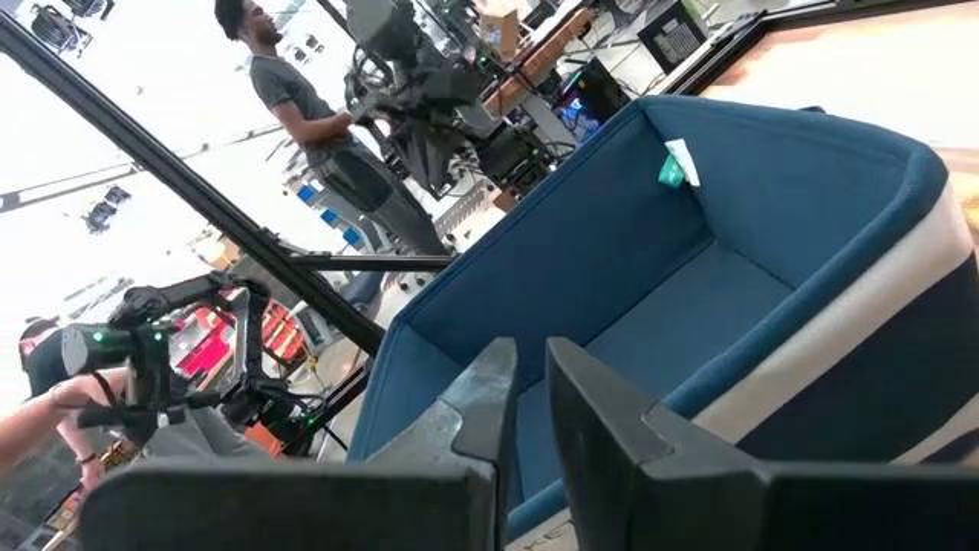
Projected onto the approach axis, the distance from the fingertips to the small label @ (670, 173) comes to 28.6 centimeters.
The sideways correction needed to align the end effector with the small label @ (670, 173) is 13.0 centimeters to the right.
